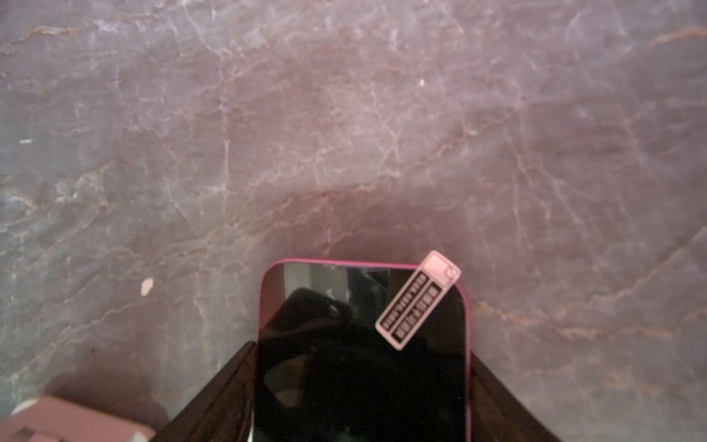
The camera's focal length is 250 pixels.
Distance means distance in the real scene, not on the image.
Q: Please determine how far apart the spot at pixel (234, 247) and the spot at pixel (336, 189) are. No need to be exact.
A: ~2 inches
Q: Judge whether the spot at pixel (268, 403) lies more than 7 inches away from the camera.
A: no
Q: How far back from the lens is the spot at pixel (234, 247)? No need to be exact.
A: ~4 inches
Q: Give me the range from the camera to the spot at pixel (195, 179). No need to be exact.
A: ~5 inches
